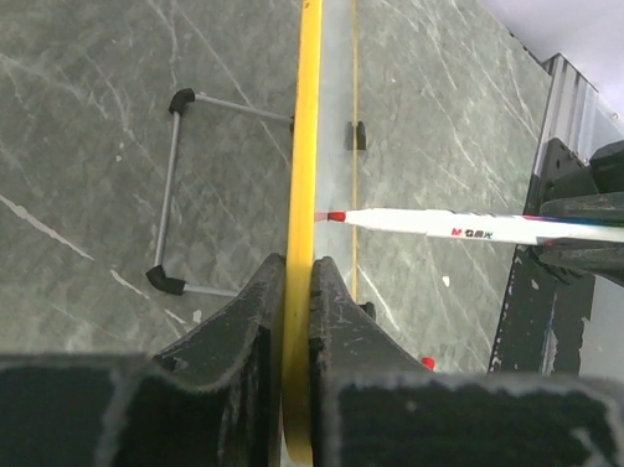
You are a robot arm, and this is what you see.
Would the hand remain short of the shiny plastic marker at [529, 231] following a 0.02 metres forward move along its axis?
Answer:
yes
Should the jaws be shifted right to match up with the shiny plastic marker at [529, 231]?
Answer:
yes
